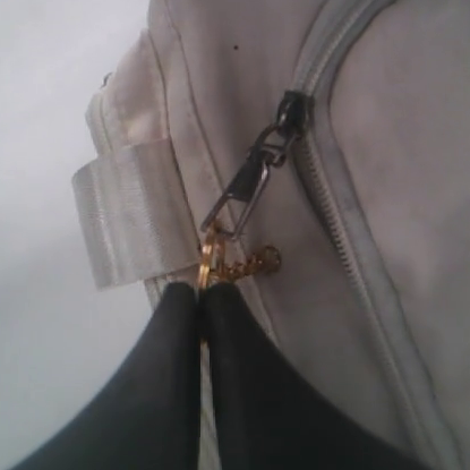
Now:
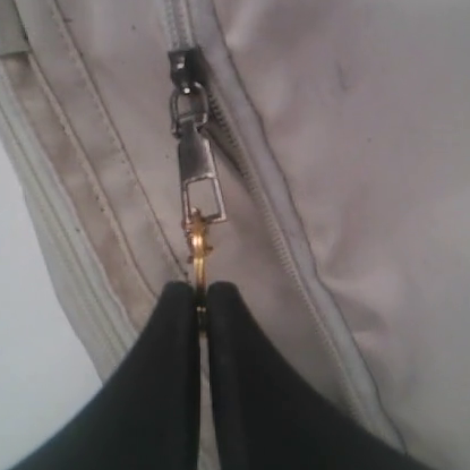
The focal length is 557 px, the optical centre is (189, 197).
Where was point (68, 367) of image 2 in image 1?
out of view
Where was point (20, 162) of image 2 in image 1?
hidden
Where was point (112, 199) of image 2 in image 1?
hidden
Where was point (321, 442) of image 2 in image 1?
on the gripper
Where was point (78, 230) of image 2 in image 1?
hidden
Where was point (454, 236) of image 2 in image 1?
out of view
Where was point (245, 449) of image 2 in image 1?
on the gripper
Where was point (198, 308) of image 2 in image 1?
on the gripper
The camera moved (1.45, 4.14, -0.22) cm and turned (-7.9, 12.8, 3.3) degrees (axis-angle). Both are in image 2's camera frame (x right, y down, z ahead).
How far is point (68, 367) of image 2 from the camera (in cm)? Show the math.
Match in image 1: out of view, so can't triangulate
Depth by eye ≈ 29.0 cm
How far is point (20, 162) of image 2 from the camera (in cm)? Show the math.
Match in image 1: hidden, so can't triangulate
Depth by eye ≈ 16.9 cm
